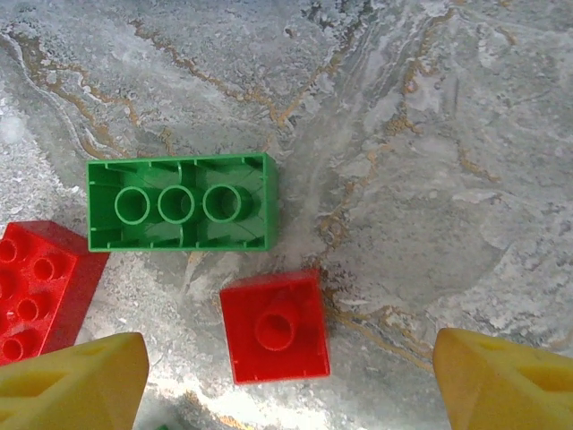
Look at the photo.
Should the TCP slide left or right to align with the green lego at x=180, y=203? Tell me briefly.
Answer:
Looks like left.
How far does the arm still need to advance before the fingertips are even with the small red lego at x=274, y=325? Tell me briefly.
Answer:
Around 2.1 centimetres to go.
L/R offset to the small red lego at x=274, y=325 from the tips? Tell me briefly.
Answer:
Should be 0.5 centimetres to the left.
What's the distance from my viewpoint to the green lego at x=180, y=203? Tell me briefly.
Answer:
Estimated at 12.7 centimetres.
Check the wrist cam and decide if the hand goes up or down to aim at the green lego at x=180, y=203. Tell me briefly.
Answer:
Up, in the image.
